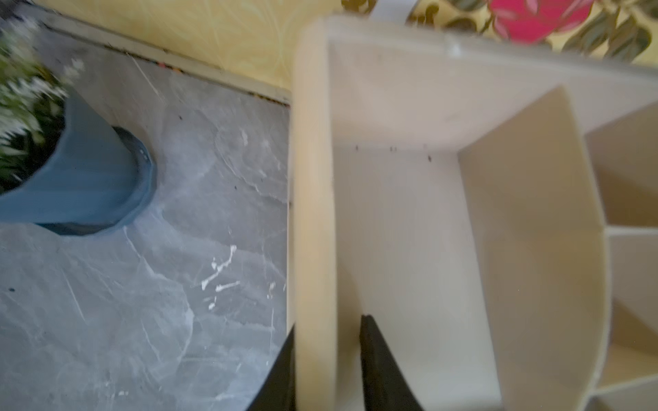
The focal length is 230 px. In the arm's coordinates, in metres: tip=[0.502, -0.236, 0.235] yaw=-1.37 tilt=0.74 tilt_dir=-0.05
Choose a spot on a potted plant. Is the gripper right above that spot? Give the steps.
Potted plant: at (76, 167)
Spot straight below the gripper: (294, 281)
Gap right in the picture ≈ -0.196 m
Gap up in the picture ≈ 0.100 m
Picture right, in the arm's axes = (cos(yaw), sin(yaw)) = (cos(-1.37), sin(-1.37)) = (0.199, -0.980)
Picture up, in the arm's axes = (-sin(yaw), cos(yaw)) = (0.980, 0.199)
Move = gap right × picture right + gap up × picture up = -0.196 × (0.199, -0.980) + 0.100 × (0.980, 0.199) = (0.059, 0.212) m
New position = tip + move = (0.502, -0.236) + (0.059, 0.212) = (0.561, -0.024) m
Distance to move = √(0.059² + 0.212²) = 0.220 m
Lined up (within 0.02 m)? 0.220 ≥ 0.02, so no
